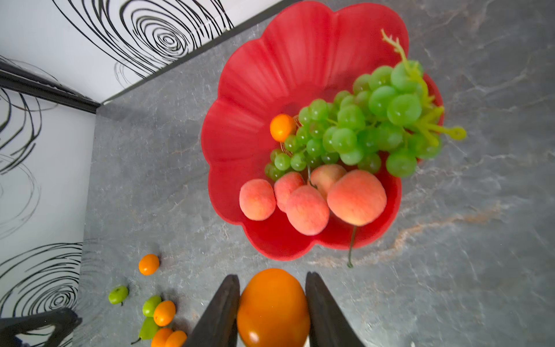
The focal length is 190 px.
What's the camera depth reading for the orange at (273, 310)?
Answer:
3.0 in.
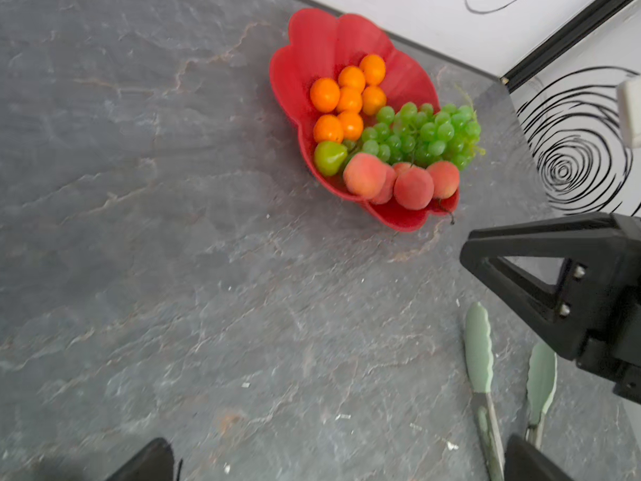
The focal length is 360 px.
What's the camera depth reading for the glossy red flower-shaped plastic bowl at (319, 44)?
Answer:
15.7 in.
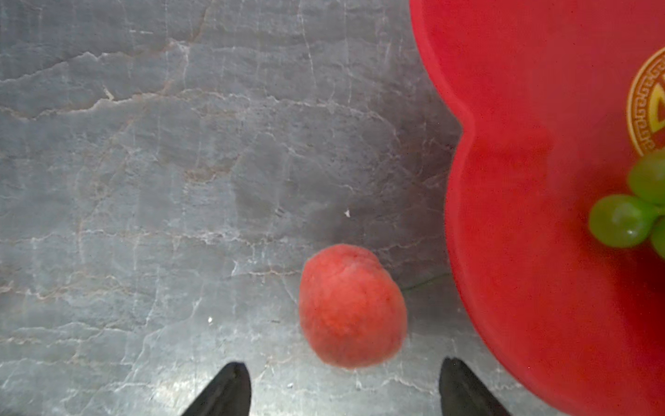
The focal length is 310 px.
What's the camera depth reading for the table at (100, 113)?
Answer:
5.8 in.
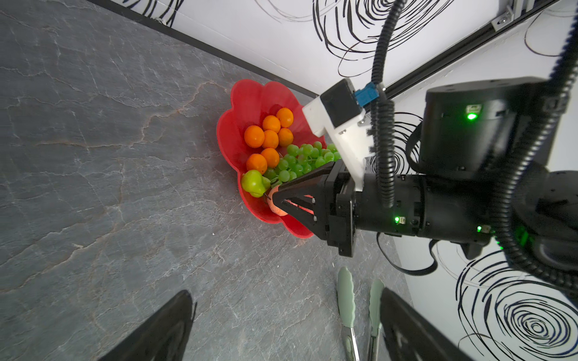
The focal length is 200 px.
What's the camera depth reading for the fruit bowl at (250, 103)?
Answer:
12.9 in.
